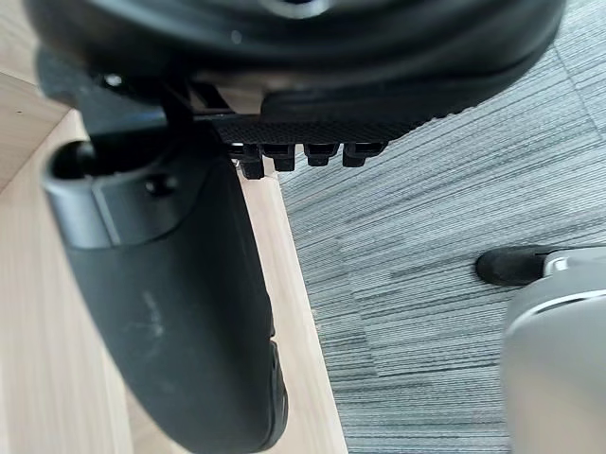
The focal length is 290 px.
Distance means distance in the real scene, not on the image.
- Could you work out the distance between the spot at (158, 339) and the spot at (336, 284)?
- 60.9 centimetres.
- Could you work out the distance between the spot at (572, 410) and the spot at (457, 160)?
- 46.1 centimetres.
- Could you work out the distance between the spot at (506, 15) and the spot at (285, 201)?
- 70.4 centimetres.
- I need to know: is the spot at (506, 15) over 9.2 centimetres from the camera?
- No.
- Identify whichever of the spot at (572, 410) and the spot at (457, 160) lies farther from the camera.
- The spot at (457, 160).
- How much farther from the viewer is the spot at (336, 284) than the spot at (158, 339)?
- 59.3 centimetres.
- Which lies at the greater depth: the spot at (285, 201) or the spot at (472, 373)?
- The spot at (285, 201).
